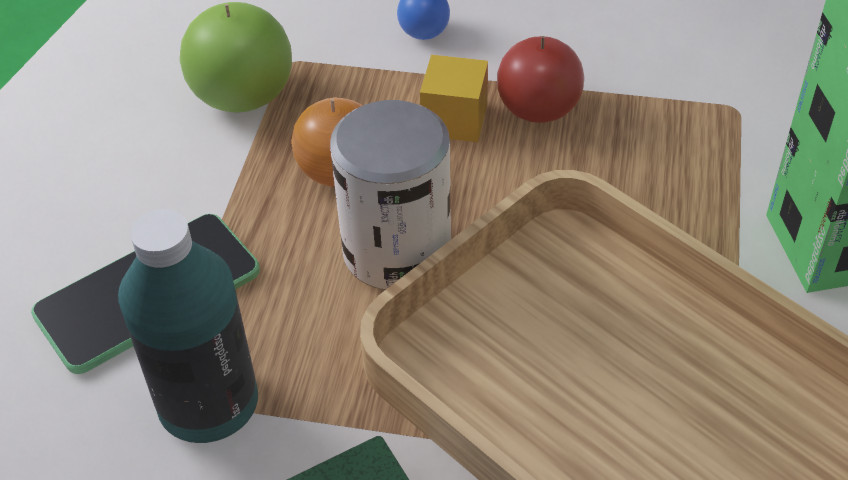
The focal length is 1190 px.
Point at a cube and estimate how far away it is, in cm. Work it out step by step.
Pixel: (457, 94)
Edges: (420, 94), (486, 101)
Size in the image = sqrt((486 - 420)^2 + (101 - 94)^2) = 66 px
Actual size ≈ 5.0 cm
Depth = focal length * actual size / size in the image = 1190 * 5.0 / 66 = 90.2 cm
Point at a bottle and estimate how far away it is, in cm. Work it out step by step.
Pixel: (187, 331)
Edges: (133, 342), (239, 307)
Size in the image = sqrt((239 - 133)^2 + (342 - 307)^2) = 112 px
Actual size ≈ 6.1 cm
Depth = focal length * actual size / size in the image = 1190 * 6.1 / 112 = 64.8 cm
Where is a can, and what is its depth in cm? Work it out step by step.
Pixel: (391, 188)
Edges: (384, 100), (405, 274)
Size in the image = sqrt((405 - 384)^2 + (274 - 100)^2) = 175 px
Actual size ≈ 11.3 cm
Depth = focal length * actual size / size in the image = 1190 * 11.3 / 175 = 76.8 cm
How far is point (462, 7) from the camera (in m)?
0.998
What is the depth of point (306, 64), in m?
0.954
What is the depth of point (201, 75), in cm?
87.0
